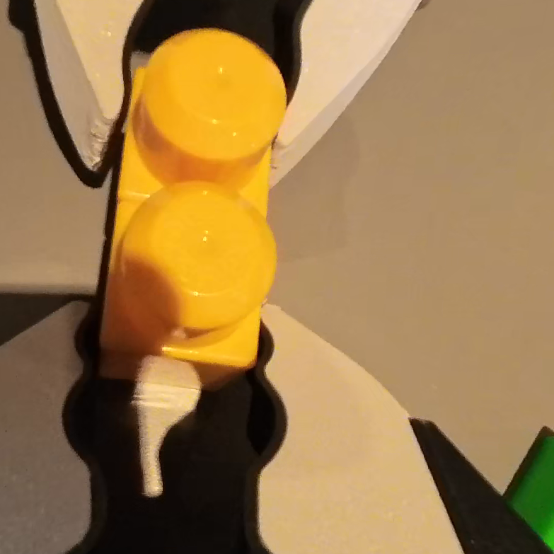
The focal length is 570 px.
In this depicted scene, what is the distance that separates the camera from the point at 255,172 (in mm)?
122

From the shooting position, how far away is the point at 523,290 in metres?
0.184

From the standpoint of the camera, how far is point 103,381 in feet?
0.452

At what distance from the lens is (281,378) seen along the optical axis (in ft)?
0.325

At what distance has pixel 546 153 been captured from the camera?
0.202 meters

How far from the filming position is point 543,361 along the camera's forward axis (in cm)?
17.8
